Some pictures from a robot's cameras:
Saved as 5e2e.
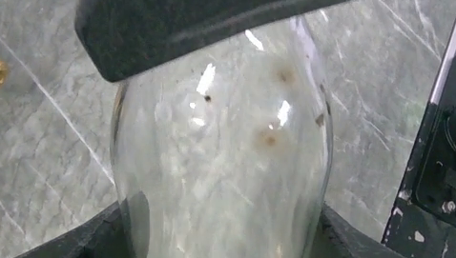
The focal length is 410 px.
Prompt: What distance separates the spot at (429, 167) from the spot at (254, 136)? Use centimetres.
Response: 35.6

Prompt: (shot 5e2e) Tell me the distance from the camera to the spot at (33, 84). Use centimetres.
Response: 33.8

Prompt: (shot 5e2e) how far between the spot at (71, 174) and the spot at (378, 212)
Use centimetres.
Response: 27.3

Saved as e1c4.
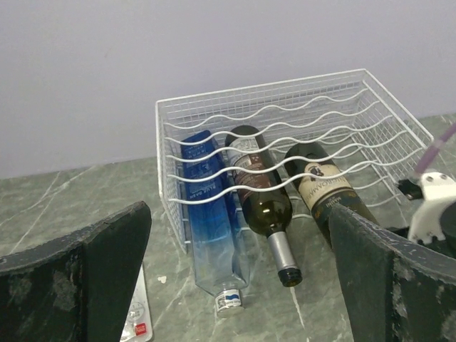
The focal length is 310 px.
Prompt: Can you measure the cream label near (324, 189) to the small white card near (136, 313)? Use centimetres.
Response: 30.3

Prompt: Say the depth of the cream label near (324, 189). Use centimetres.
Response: 41.6

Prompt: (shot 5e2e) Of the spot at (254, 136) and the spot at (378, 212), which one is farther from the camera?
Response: spot at (378, 212)

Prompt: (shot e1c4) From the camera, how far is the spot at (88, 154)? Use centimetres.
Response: 62.6

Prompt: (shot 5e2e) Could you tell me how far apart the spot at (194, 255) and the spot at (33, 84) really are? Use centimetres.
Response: 28.2

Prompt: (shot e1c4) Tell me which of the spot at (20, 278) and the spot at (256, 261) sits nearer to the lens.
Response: spot at (20, 278)

